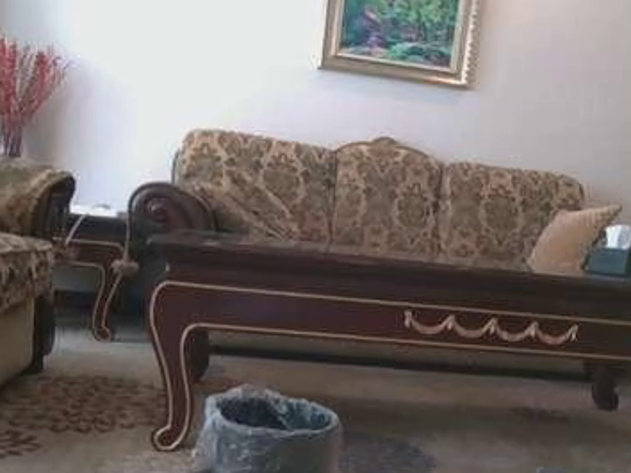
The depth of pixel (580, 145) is 395 cm.
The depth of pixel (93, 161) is 369 cm.
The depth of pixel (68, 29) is 367 cm.
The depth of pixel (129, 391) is 217 cm.
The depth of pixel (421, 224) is 354 cm.
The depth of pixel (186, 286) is 167 cm.
